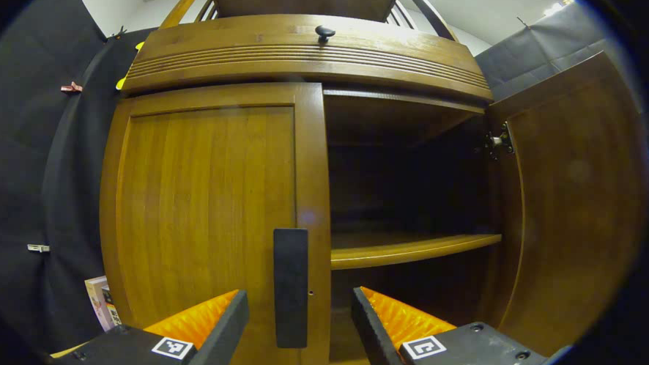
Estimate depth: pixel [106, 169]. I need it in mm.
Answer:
190 mm
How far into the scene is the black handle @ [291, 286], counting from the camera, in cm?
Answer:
18.1 cm
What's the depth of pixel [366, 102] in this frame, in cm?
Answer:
29.3 cm
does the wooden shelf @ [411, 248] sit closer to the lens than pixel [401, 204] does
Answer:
yes
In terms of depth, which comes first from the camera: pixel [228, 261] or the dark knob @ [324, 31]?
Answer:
pixel [228, 261]
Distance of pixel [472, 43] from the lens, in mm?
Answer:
1393 mm
